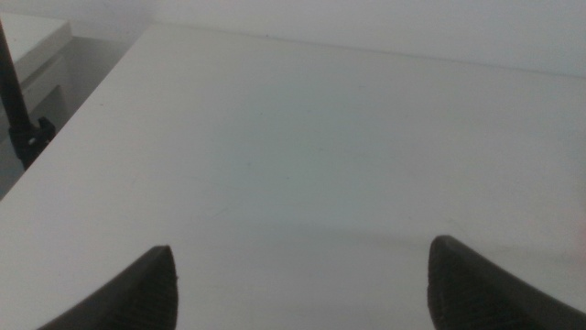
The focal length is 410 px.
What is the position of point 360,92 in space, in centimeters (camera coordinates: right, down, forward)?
(7.6, -9.1, 50.4)

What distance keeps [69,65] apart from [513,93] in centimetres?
65.0

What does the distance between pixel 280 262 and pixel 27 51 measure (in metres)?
0.412

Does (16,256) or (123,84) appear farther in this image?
(123,84)

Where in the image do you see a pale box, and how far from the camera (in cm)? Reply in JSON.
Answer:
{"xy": [33, 46], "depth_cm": 49.4}

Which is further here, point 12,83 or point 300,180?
point 12,83

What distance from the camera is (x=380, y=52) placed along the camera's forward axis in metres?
0.614

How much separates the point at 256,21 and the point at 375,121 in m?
0.260

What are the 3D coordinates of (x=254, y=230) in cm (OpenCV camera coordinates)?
(-3.2, 4.7, 30.6)

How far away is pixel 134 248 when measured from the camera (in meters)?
0.281

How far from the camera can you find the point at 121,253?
27.6cm

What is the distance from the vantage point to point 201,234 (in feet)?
0.975

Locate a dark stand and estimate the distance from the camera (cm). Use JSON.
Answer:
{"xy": [22, 128], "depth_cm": 41.6}

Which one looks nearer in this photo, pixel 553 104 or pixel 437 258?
pixel 437 258

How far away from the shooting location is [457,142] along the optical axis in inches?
17.06

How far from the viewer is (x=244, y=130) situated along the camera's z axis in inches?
16.13

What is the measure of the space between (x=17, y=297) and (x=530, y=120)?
515 mm

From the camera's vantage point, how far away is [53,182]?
323 mm

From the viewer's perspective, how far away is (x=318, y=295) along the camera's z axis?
0.267 m
